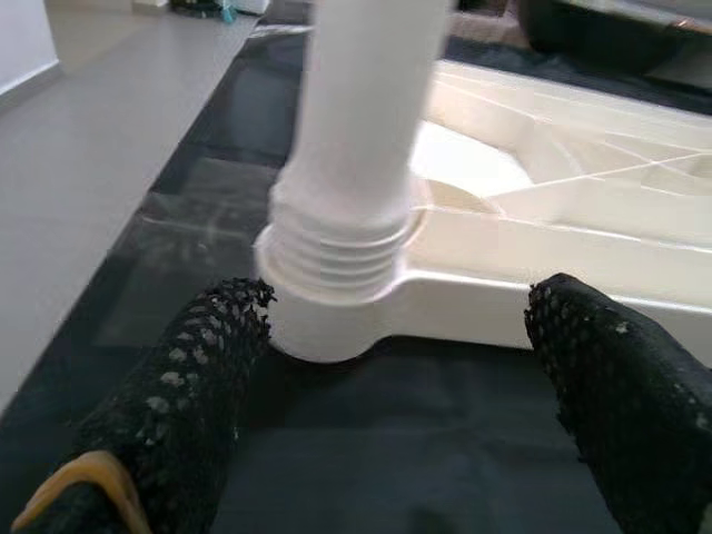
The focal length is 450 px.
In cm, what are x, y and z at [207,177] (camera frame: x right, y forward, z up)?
(-8.3, 24.8, 4.7)

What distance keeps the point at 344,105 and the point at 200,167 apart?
0.524ft

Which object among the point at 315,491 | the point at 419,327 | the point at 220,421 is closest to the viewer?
the point at 220,421

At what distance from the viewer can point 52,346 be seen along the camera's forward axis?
0.497 ft

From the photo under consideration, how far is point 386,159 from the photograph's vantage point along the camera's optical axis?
131 mm

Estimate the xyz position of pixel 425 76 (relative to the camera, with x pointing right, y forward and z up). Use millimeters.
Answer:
(18, 121, 50)

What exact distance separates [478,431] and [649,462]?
0.095m

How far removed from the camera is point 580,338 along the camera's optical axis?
79mm

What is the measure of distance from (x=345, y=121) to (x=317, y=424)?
0.093 meters

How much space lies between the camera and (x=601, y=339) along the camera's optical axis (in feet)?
0.244

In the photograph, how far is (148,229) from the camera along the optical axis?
0.671 feet

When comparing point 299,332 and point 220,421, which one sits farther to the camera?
point 299,332

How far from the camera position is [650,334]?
0.070m

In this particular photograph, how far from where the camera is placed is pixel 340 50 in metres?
0.115

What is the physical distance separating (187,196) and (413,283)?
0.132m

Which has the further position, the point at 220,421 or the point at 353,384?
the point at 353,384

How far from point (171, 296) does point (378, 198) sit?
0.094m

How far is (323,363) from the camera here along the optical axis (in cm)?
16.2

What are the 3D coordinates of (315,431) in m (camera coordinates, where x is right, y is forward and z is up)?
(-0.014, 0.142, -0.053)

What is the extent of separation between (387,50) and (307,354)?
0.349 ft

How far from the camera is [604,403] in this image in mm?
72

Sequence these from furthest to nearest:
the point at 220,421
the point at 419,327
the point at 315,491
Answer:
1. the point at 419,327
2. the point at 315,491
3. the point at 220,421

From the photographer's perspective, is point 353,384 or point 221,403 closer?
point 221,403
